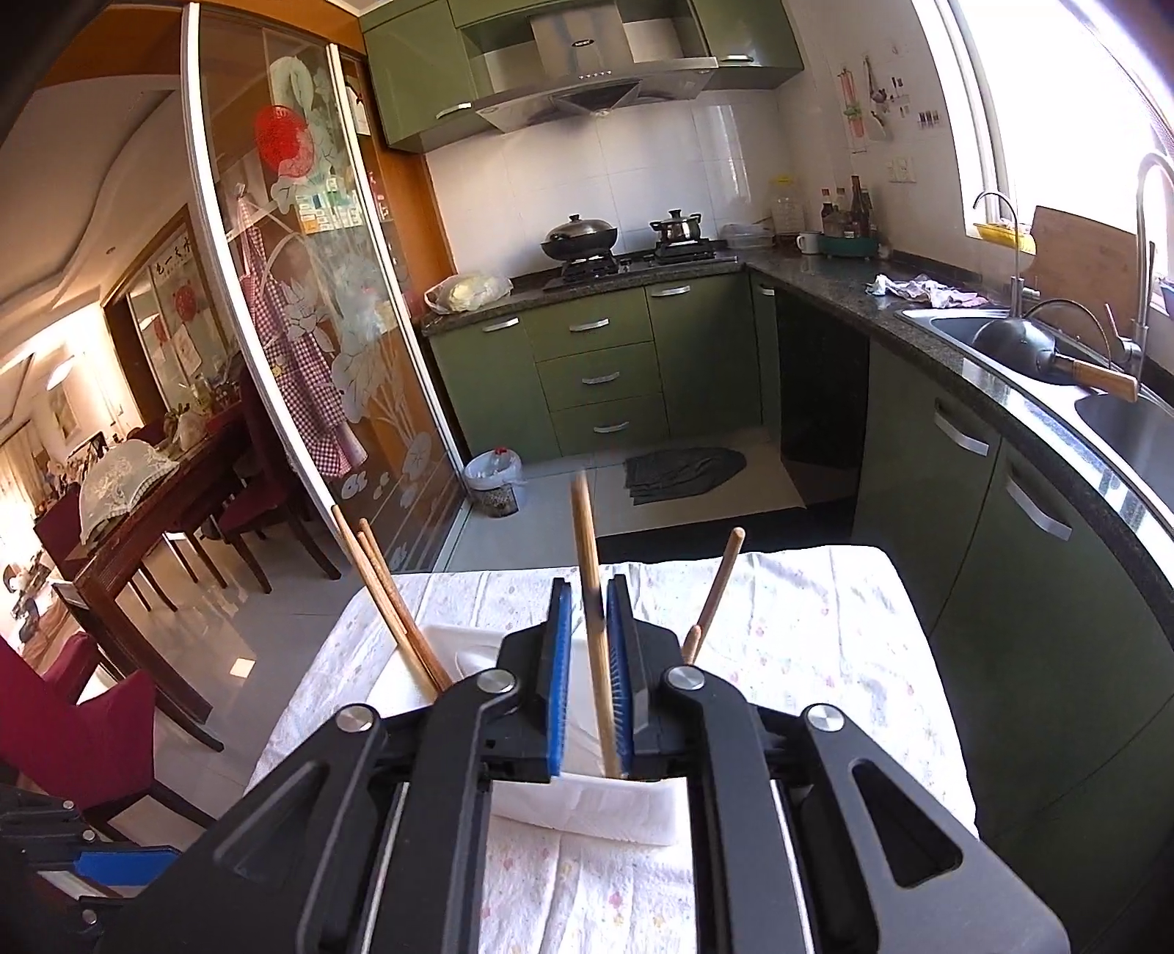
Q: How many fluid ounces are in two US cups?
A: There are 16 US fluid ounces in two US cups.
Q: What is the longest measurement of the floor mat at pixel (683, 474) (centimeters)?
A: 51.4
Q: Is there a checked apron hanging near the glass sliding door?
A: Yes, a checked apron is hanging by the glass door.
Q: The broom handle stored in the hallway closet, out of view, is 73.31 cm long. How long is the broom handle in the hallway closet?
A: The broom handle is 73.31 cm long.
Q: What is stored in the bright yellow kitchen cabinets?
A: The cabinets are green, not yellow, and they're closed.
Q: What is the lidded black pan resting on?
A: The lidded black pan is resting on the stove.
